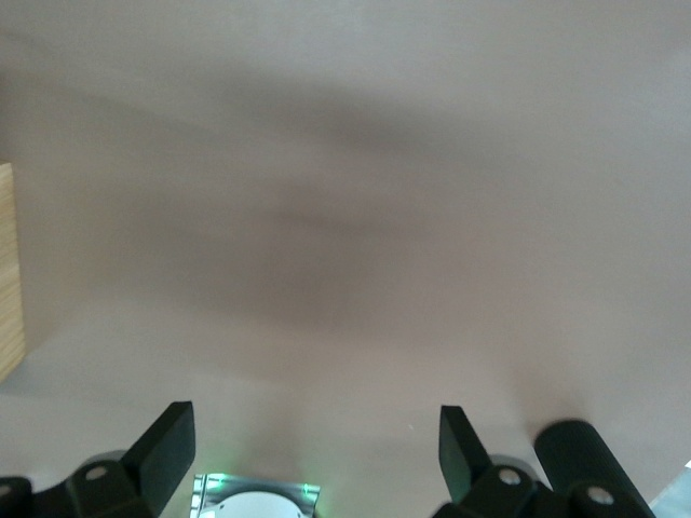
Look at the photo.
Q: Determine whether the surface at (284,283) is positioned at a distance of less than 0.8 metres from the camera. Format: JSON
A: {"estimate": true}
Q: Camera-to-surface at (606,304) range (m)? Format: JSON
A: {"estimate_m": 0.510}
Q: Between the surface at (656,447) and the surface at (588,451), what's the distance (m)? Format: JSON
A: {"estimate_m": 0.179}
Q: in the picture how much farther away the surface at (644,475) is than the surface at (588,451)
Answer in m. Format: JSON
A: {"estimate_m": 0.115}
